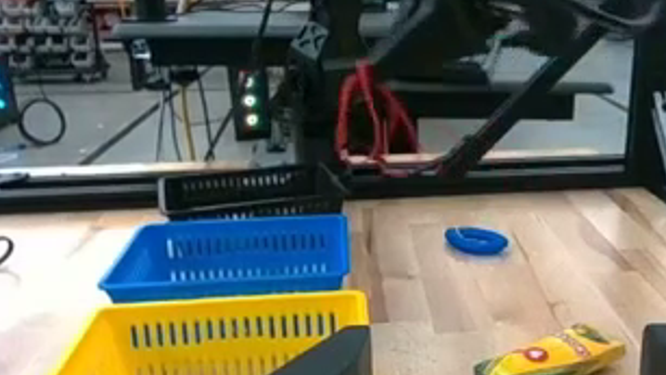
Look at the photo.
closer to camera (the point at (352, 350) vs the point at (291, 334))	point at (352, 350)
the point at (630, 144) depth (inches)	30
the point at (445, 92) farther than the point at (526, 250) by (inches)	19
